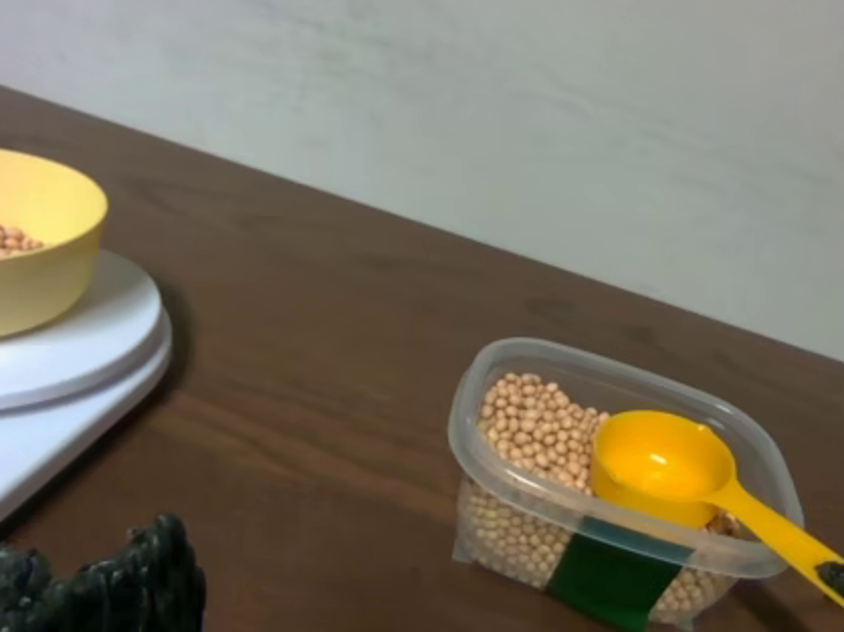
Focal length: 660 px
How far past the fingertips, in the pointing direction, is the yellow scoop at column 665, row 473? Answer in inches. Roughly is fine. It's 7 inches.
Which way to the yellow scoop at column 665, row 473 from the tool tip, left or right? I'd say right.
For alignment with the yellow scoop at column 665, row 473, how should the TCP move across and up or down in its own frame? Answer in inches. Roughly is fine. You'd move 3 inches to the right and 4 inches down.
